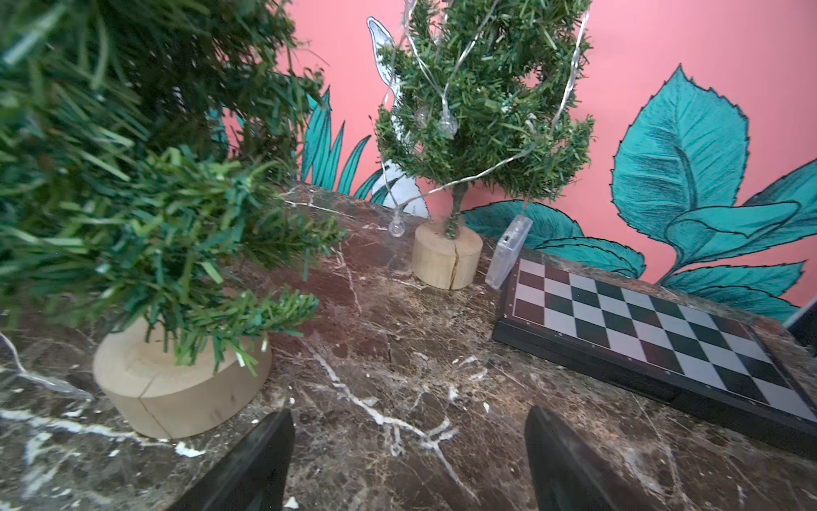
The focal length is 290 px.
(1) Lateral offset direction of the wooden disc @ x=171, y=400 relative to the TCP: left or right?
Solution: That's left.
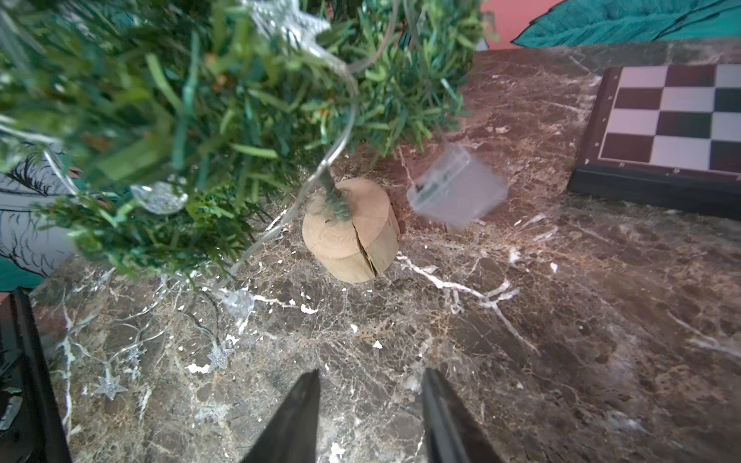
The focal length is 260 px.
(2) Lateral offset direction of the checkered board @ x=660, y=153 relative to the TCP: left or right?
Solution: That's right.
